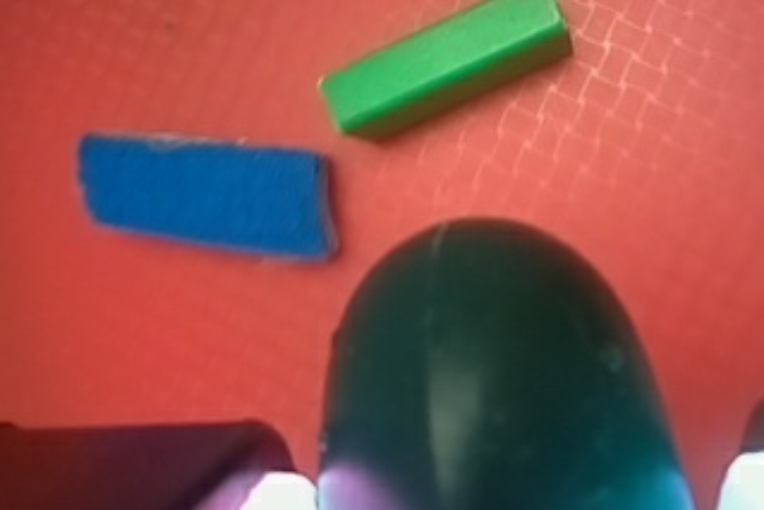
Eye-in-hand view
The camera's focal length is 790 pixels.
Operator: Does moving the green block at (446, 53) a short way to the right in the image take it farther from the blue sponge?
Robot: Yes
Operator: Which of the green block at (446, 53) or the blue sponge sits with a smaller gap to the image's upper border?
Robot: The green block
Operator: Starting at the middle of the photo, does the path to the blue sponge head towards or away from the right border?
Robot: Away from
